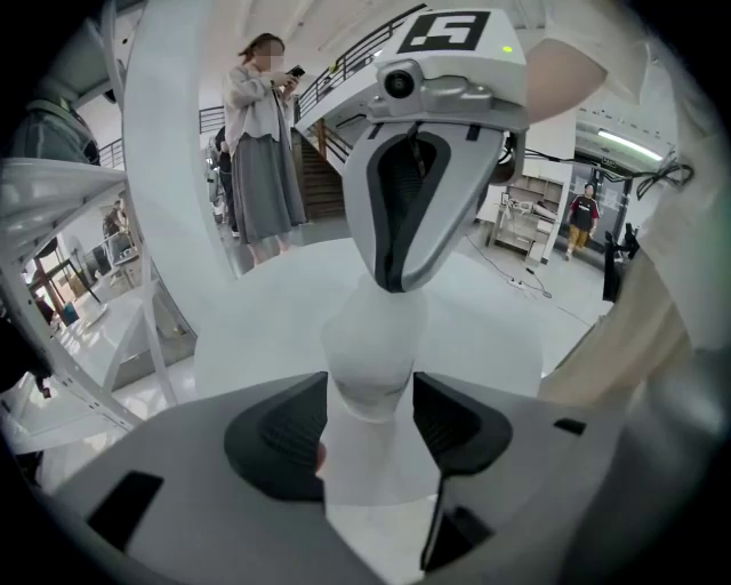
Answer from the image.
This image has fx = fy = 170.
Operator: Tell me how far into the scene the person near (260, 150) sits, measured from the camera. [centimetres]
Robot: 63.9 centimetres
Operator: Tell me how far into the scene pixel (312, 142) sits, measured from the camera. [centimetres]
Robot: 357.8 centimetres
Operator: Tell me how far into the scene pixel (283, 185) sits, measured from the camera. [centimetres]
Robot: 83.3 centimetres
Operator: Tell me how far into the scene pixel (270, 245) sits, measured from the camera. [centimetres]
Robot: 102.3 centimetres
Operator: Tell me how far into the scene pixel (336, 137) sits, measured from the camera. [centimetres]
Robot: 302.9 centimetres
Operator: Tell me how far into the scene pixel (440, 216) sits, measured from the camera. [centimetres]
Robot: 9.1 centimetres
